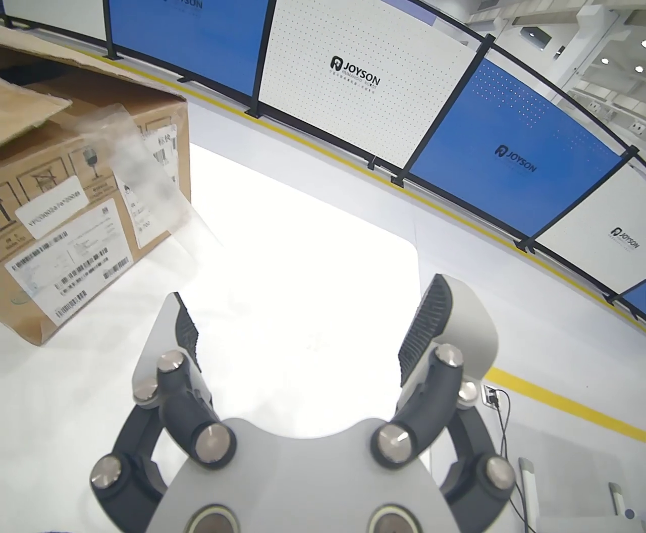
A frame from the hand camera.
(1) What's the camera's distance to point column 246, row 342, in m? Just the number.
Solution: 0.28
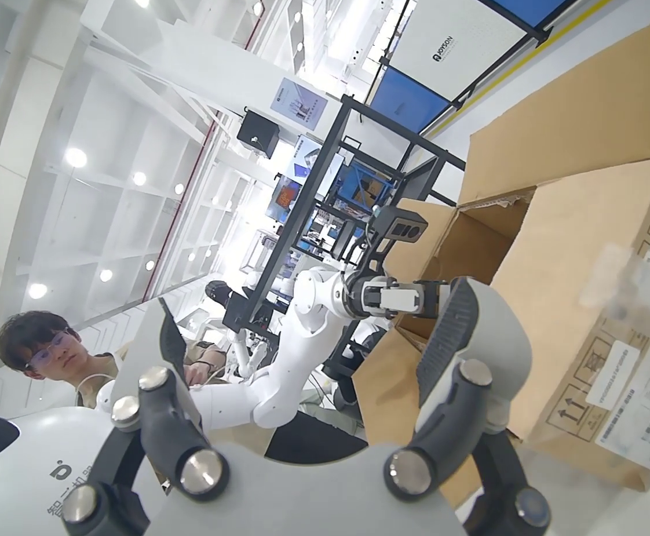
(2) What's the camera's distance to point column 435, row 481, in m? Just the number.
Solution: 0.06
